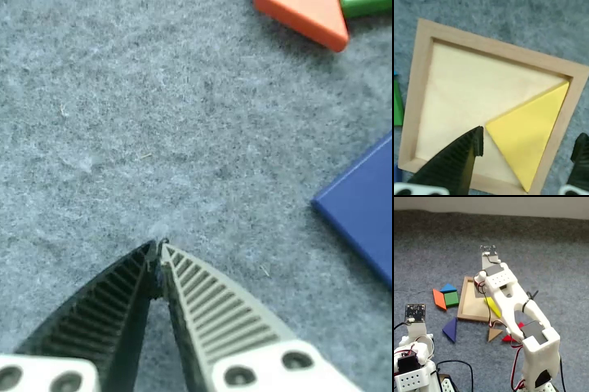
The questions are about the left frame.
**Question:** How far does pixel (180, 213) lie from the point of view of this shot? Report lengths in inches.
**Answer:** Somewhere near 5.3 inches.

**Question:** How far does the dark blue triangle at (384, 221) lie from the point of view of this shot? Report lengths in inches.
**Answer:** Somewhere near 4.7 inches.

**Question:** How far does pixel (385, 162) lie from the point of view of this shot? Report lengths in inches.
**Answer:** Somewhere near 4.7 inches.

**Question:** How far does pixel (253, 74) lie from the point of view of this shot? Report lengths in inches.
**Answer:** Somewhere near 5.3 inches.

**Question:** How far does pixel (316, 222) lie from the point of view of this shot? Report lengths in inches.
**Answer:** Somewhere near 5.1 inches.

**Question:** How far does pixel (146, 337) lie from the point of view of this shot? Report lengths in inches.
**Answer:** Somewhere near 5.1 inches.

